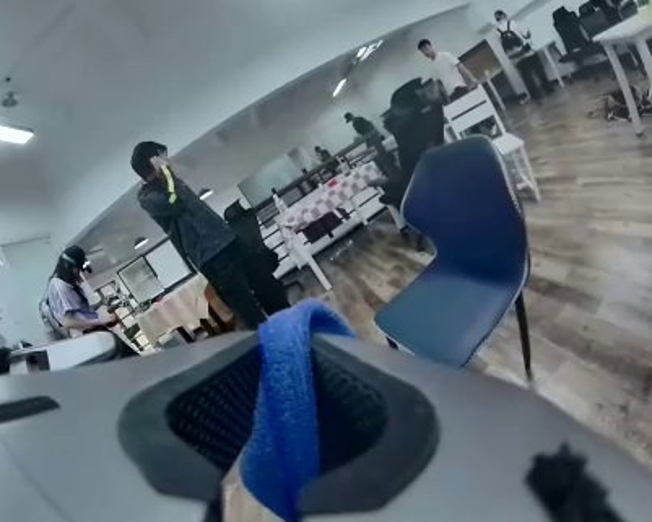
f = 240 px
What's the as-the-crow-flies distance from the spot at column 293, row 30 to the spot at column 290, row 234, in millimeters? Around 2933 mm, point to point.
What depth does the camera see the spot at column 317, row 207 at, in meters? Close to 2.021 m.
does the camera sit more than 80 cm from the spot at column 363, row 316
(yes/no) Yes
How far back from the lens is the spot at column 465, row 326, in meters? I'd say 0.649 m.
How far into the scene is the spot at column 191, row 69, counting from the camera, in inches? Looks like 85.3 in.
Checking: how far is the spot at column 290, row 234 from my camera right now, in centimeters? Its depth is about 200.5 cm.
